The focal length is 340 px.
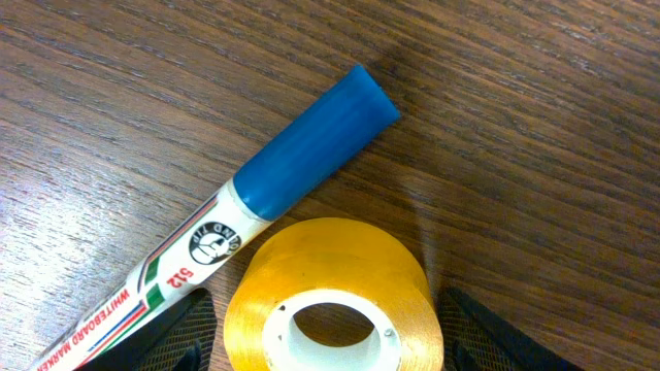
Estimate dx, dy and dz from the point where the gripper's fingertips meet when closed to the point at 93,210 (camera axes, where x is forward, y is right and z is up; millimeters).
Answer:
(0, -68, 27)

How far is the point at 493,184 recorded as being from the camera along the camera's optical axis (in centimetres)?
8.5

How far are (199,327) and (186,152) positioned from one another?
4.5 cm

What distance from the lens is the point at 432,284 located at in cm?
9.6

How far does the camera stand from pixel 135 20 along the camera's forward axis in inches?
3.07

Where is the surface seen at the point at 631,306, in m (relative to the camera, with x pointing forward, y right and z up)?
(0.094, 0.085, -0.034)

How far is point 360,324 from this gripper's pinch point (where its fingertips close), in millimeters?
14

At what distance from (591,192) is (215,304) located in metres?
0.110

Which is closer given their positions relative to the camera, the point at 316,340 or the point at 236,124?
the point at 236,124

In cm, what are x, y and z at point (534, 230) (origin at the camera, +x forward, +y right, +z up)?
(8.8, 5.4, -1.2)

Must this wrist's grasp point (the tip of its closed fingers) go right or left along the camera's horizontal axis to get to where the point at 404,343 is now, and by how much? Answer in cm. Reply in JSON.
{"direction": "right", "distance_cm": 1.8}

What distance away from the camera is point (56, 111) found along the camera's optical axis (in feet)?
0.284

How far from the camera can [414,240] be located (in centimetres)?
9.2

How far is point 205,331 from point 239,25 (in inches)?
3.06

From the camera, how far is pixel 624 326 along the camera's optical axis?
3.80 inches

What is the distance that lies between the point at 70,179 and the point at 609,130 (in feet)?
0.461

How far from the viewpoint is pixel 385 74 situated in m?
0.078

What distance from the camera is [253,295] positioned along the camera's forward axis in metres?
0.078

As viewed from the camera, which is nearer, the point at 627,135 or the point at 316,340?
the point at 627,135

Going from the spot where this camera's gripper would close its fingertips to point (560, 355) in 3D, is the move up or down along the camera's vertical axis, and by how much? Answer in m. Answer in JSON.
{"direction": "down", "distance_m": 0.018}

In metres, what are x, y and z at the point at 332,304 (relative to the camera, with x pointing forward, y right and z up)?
(0.101, 0.000, -0.035)

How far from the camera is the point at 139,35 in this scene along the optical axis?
0.259 ft

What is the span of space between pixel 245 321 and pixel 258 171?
0.036 meters
